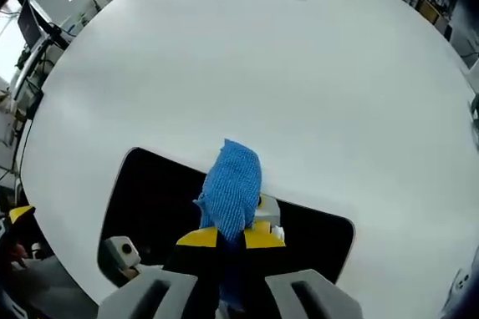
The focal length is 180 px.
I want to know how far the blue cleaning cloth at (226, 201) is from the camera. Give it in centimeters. 10.2 centimeters.
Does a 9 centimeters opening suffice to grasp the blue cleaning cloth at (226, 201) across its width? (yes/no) Yes.
